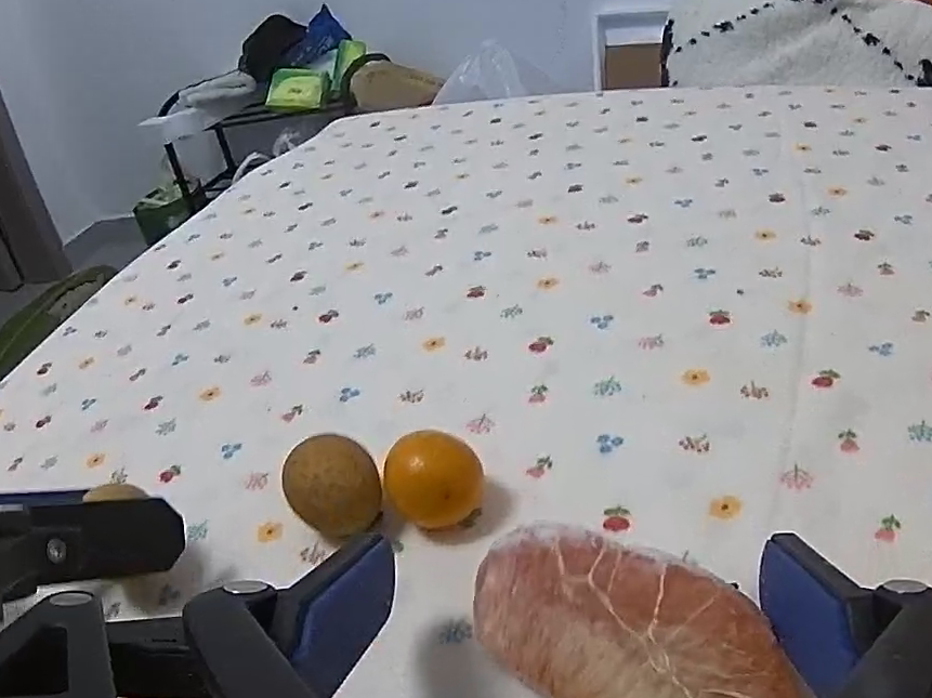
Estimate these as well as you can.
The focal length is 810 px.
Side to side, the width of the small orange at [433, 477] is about 1.0 inches.
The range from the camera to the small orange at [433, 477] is 7.4 inches.
